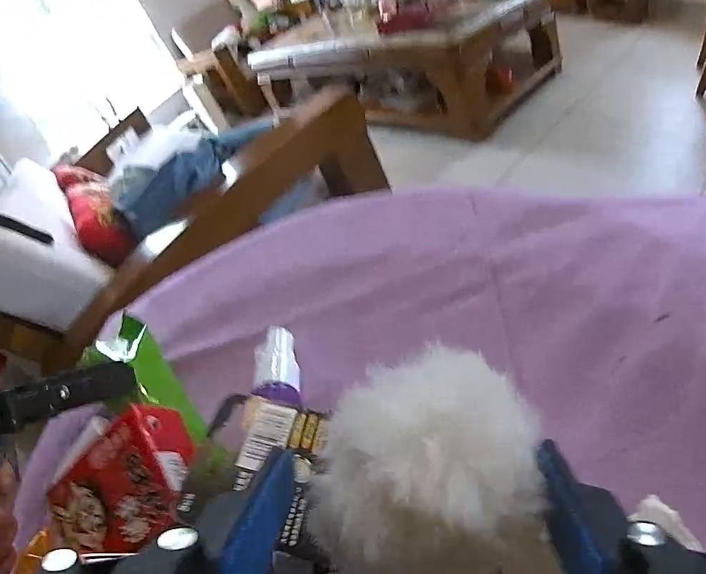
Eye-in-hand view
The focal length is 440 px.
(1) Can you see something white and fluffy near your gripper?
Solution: Yes, there is a white fluffy object right by my gripper.
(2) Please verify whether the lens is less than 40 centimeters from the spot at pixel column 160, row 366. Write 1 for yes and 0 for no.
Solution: 1
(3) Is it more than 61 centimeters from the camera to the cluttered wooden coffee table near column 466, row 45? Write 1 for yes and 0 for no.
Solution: 1
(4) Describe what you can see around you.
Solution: I'm above a surface covered with a purple cloth, with a white fluffy object at my gripper and a cluster of colorful packages and a bottle to the left. Beyond it are a wooden-framed seat with clothes and a red item on it, and a cluttered wooden coffee table on a pale tiled floor.
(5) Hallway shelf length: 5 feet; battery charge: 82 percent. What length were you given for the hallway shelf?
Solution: The hallway shelf's length was given as 5 feet.
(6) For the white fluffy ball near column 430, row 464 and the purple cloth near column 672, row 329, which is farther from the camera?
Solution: The purple cloth.
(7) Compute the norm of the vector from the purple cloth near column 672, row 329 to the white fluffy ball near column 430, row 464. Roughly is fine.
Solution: 11 centimeters.
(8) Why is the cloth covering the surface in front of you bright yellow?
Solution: The cloth in front of you is actually purple, not yellow.
